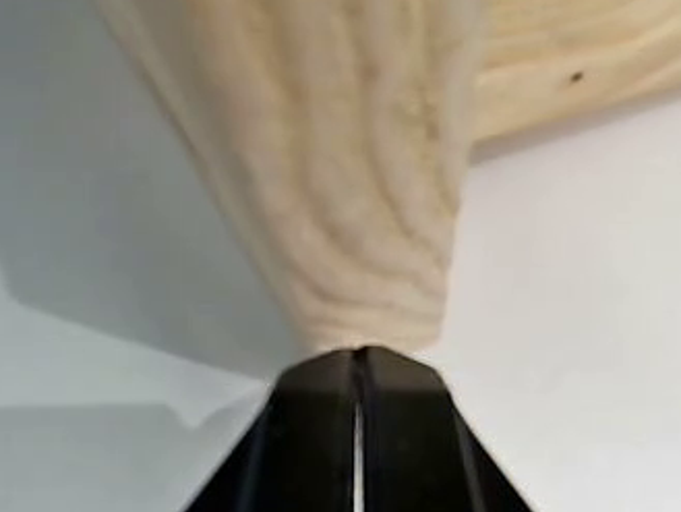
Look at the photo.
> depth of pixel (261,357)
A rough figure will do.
Roughly 12 centimetres from the viewpoint.
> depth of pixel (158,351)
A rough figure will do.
Roughly 12 centimetres from the viewpoint.
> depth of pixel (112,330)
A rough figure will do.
Roughly 12 centimetres from the viewpoint.
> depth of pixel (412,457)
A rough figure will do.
Roughly 7 centimetres from the viewpoint.
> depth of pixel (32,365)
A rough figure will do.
Roughly 11 centimetres from the viewpoint.
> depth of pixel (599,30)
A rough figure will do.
Roughly 14 centimetres from the viewpoint.
